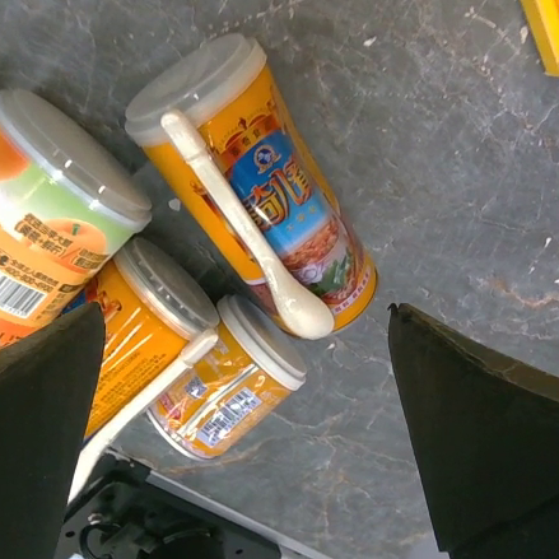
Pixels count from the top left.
Query: With the camera turned upside down around its lens axis, which side of the white spoon at 308,318 would the tall can at 223,89 be on, left or right?
1. left
2. right
Result: 2
Query: Would shifting the tall can at 223,89 to the right, in the camera's view, reduce its clearance from the white spoon at 308,318?
1. no
2. yes
Result: 2
